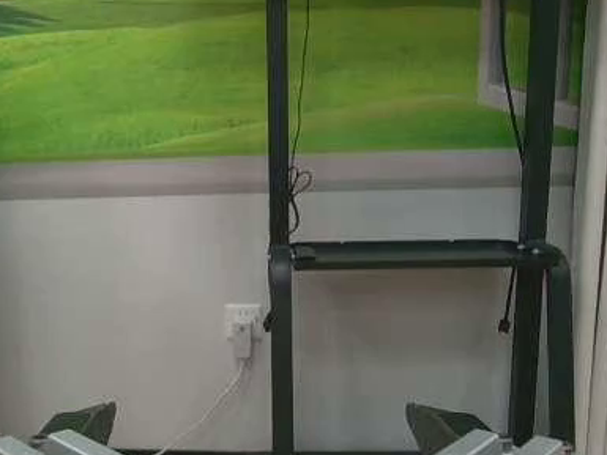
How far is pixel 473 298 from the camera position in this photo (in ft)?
4.787

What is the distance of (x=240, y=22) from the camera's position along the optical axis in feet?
4.503

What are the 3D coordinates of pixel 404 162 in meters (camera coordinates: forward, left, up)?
(1.418, -0.219, 0.141)

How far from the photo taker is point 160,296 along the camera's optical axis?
144.1cm

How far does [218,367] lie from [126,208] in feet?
1.439

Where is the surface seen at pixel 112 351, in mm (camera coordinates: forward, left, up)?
(1455, 466, -304)

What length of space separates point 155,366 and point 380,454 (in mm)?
570

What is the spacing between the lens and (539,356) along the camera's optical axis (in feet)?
4.589

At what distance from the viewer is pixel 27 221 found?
1411 mm

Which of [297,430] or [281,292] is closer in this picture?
[281,292]

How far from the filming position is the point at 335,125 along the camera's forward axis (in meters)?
1.404

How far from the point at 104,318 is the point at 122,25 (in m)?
0.677

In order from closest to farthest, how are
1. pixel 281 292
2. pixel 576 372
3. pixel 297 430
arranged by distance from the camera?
1. pixel 281 292
2. pixel 576 372
3. pixel 297 430

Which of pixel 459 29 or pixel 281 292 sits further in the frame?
pixel 459 29

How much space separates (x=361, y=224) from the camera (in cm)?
143.5

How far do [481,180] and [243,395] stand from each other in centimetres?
74.2

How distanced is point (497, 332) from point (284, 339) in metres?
0.567

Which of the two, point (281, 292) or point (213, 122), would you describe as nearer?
point (281, 292)

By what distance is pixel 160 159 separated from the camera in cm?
140.3

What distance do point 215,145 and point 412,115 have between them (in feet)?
1.438

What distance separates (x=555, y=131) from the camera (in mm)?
1416

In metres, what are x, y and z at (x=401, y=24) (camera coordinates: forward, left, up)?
(1.383, -0.204, 0.432)

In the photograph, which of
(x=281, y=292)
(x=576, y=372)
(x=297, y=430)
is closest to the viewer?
(x=281, y=292)
